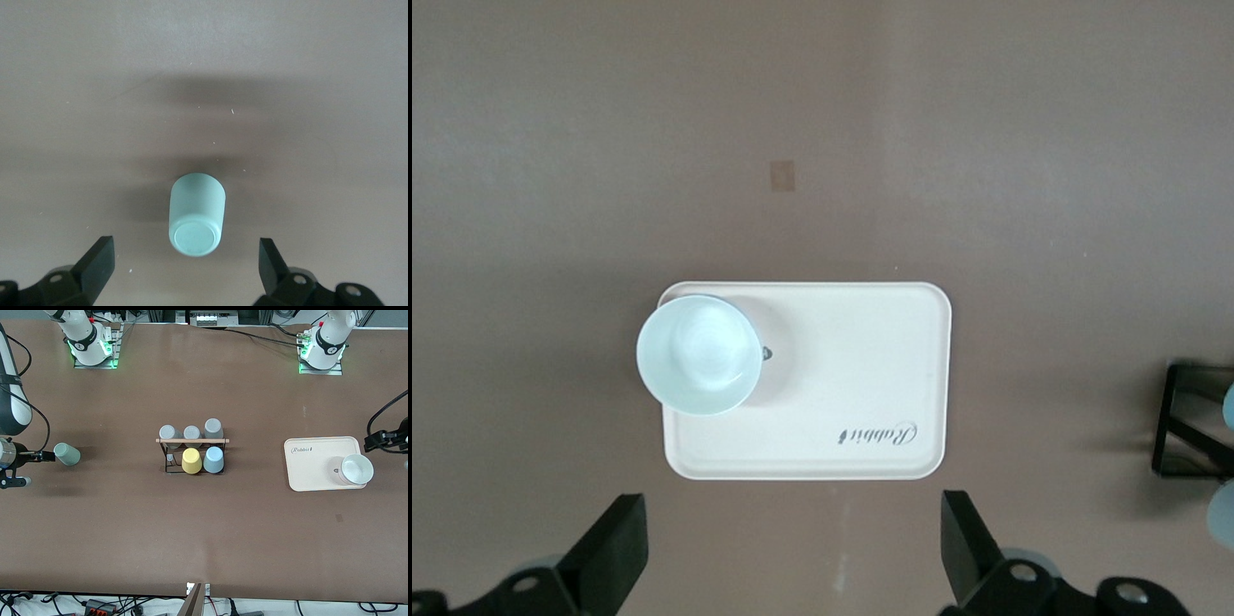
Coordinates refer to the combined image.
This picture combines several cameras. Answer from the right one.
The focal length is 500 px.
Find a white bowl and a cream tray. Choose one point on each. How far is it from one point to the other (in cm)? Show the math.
White bowl: pixel (701, 354), depth: about 51.2 cm
Cream tray: pixel (836, 384), depth: about 53.8 cm
Difference in the image plane: about 14.3 cm
Depth difference = 53.8 - 51.2 = 2.6 cm
Total distance = sqrt(difference in the image plane^2 + depth difference^2) = sqrt(14.3^2 + 2.6^2) = 14.5 cm
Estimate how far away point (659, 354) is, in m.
0.494
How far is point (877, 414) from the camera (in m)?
0.544
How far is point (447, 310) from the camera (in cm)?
51.5
